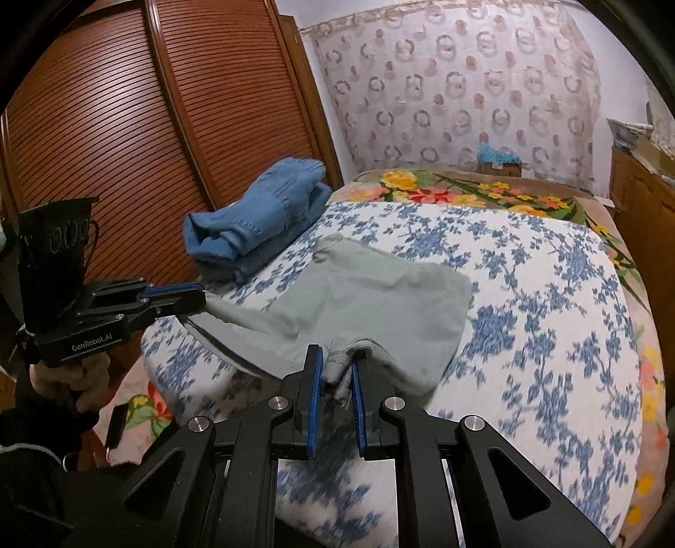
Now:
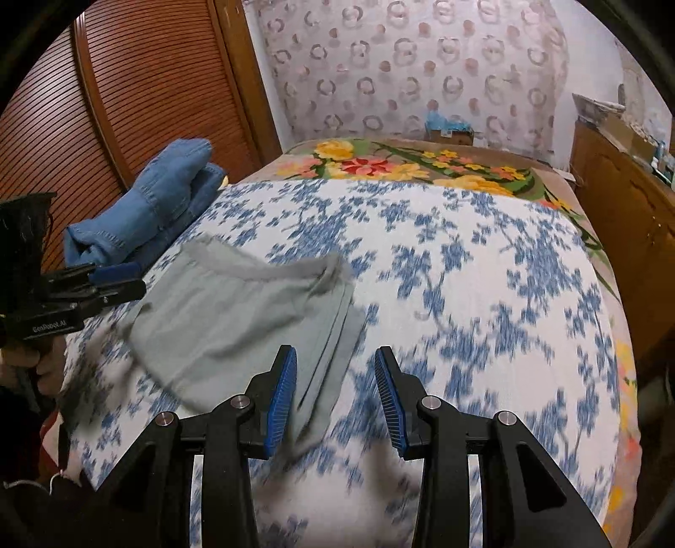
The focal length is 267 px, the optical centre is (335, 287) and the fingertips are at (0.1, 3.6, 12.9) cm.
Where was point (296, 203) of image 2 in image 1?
[403, 219]
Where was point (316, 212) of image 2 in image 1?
[421, 226]
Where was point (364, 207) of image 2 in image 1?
[456, 224]
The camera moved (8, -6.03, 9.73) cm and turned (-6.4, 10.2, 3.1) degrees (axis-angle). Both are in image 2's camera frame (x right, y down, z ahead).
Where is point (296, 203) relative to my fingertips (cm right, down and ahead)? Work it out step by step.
In image 1: (403, 219)
Lens distortion: too large to triangulate
Estimated depth ≈ 33.4 cm
Right of the camera ≈ -5.1 cm
Down from the camera ≈ -11.0 cm
From the fingertips = (right, down, depth) - fingertips = (-5.1, -11.0, 33.4) - (0.1, 3.6, 12.9) = (-5.2, -14.6, 20.5) cm
Would the fingertips close on that exact spot? no
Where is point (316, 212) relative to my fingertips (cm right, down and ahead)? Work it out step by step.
In image 1: (421, 226)
Lens distortion: too large to triangulate
Estimated depth ≈ 31.7 cm
Right of the camera ≈ -2.4 cm
Down from the camera ≈ -9.2 cm
From the fingertips = (right, down, depth) - fingertips = (-2.4, -9.2, 31.7) - (0.1, 3.6, 12.9) = (-2.5, -12.8, 18.8) cm
Would the fingertips close on that exact spot? no
